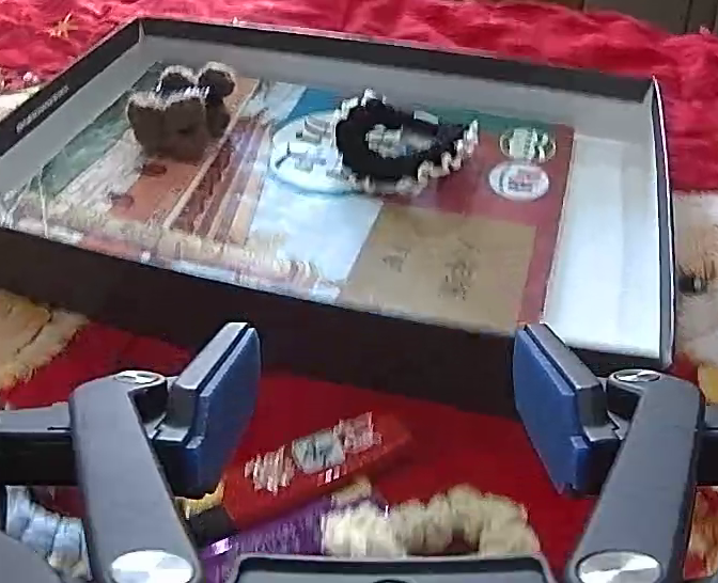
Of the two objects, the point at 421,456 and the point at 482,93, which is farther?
the point at 482,93

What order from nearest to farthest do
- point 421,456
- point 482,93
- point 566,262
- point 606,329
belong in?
point 421,456
point 606,329
point 566,262
point 482,93

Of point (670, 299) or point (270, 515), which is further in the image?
point (670, 299)

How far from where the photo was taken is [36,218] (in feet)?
1.186

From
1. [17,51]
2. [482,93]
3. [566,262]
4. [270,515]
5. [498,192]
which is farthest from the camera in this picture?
[17,51]

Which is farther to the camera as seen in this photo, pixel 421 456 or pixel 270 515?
pixel 421 456

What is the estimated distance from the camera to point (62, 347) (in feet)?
1.011

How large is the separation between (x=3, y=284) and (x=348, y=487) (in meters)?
0.180

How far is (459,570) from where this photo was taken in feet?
0.206

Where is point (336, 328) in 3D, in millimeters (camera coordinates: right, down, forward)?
(-8, 13, 277)

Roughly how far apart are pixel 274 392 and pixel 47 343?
0.097 meters

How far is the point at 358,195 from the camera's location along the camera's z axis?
37.9 centimetres

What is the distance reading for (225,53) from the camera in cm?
46.2

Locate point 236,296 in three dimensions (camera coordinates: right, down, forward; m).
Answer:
(-0.043, 0.002, 0.282)

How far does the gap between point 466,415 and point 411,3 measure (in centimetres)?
37.6

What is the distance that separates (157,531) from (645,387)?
6.0 cm

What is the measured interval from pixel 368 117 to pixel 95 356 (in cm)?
17.6

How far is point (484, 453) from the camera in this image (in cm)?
27.2

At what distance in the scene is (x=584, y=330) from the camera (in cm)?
30.8

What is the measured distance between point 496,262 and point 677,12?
115.6 centimetres

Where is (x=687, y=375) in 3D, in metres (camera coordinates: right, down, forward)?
(0.128, 0.037, 0.296)

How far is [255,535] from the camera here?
0.239 m

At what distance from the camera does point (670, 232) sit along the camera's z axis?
30.1 centimetres
